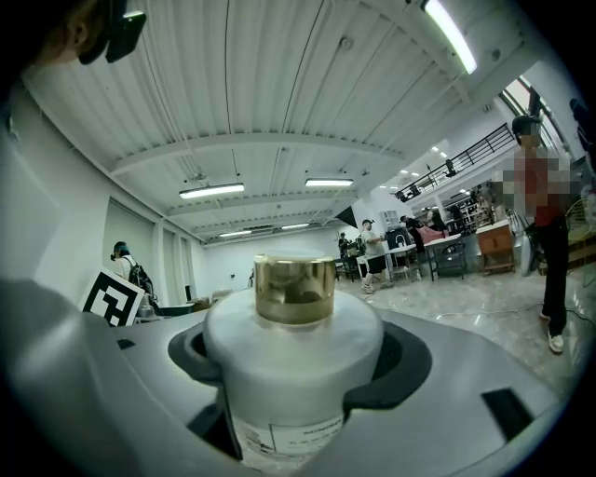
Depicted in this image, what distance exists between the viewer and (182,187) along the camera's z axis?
2216 mm

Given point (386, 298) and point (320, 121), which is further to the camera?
point (386, 298)

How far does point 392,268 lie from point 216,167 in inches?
177.85

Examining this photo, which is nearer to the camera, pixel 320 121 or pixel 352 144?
pixel 320 121

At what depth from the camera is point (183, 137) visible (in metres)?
1.212

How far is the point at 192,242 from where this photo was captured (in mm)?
4345

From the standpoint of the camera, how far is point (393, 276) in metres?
3.276

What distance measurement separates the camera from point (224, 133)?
4.940 feet

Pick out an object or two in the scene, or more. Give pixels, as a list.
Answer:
- container [293,349]

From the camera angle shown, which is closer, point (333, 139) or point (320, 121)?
point (320, 121)

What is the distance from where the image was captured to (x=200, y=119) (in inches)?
46.53

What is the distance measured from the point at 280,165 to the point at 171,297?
4.298 m

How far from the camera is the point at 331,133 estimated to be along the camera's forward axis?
6.216ft

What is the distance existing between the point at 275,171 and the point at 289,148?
62.6 centimetres

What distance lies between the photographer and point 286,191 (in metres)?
3.470

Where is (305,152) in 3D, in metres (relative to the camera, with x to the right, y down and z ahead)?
(0.151, -1.445, 2.236)

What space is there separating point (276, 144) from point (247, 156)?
605 millimetres

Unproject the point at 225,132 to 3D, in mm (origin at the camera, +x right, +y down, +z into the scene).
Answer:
(-943, -1354, 1493)
